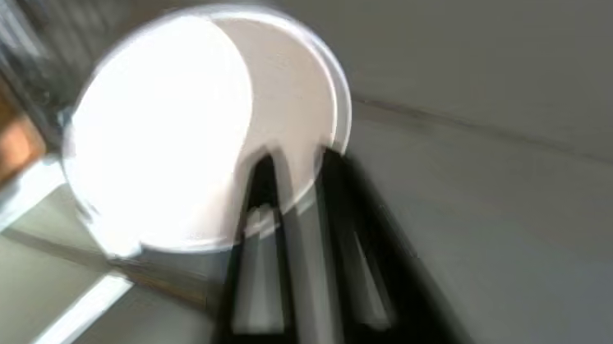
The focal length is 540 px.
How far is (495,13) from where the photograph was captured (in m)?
0.247

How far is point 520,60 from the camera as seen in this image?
25.5cm

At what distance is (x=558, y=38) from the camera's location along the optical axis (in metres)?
0.238

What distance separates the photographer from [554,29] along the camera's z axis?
23.6cm

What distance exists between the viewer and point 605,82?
0.784ft

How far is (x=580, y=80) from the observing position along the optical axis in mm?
245

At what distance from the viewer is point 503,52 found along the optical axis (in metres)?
0.258
